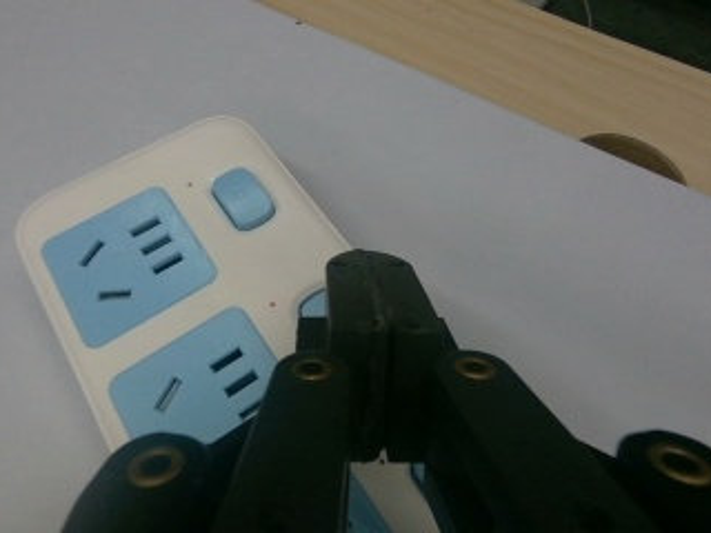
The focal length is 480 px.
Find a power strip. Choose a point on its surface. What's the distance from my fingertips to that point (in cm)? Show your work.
Where the fingertips would meet: pixel (359, 294), depth ≈ 11.2 cm
Power strip: pixel (178, 247), depth ≈ 12.1 cm
Ahead = object depth − fingertip depth = 12.1 − 11.2 = 0.9 cm
Right of the fingertips ≈ -4.5 cm
Down from the fingertips ≈ -1.1 cm
Total distance = √(ahead² + right² + down²) = √(0.9² + (-4.5)² + (-1.1)²) = 4.7 cm
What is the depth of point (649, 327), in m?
0.144
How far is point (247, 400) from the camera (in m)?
0.104
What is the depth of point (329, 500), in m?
0.050
